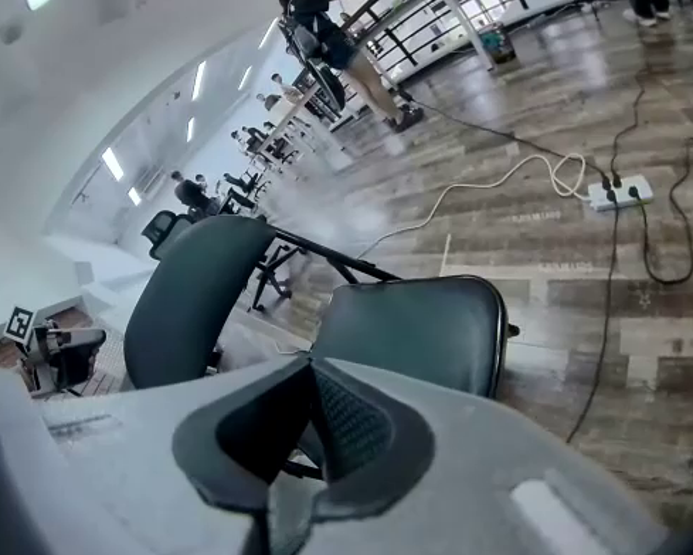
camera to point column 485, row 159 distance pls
87.2 cm, roughly.
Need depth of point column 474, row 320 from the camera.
Close to 29.5 cm.
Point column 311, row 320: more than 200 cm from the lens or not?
no
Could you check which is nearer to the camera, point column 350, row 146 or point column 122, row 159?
Looks like point column 350, row 146.
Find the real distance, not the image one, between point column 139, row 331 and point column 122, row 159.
~553.4 cm
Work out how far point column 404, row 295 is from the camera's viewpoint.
Depth: 40.7 cm.
